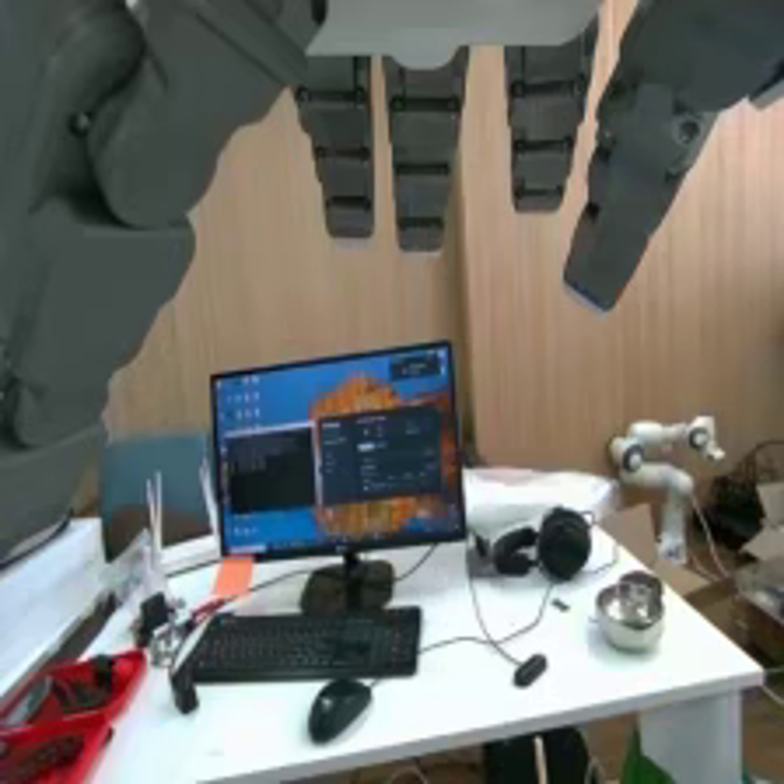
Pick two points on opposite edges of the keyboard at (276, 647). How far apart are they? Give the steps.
True span ≈ 43.0 cm
Edge pixels: (197, 650), (417, 642)
Apparent span = sqrt((417 - 197)^2 + (650 - 642)^2) = 220 px
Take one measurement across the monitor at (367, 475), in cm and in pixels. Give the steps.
True span ≈ 54.6 cm
Edge pixels: (217, 487), (461, 469)
Apparent span = sqrt((461 - 217)^2 + (487 - 469)^2) = 245 px
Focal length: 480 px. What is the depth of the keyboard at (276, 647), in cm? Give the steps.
Distance = focal length * true span / apparent span = 480 * 43.0 / 220 = 93.8 cm
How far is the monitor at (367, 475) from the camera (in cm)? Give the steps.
Distance = focal length * true span / apparent span = 480 * 54.6 / 245 = 107.0 cm
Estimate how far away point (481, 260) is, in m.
2.524
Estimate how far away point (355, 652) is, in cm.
86.0
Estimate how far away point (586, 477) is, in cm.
122.7
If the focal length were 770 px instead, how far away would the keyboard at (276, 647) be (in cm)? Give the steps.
Distance = focal length * true span / apparent span = 770 * 43.0 / 220 = 150.5 cm
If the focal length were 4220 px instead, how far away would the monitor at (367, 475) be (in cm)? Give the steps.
Distance = focal length * true span / apparent span = 4220 * 54.6 / 245 = 940.5 cm
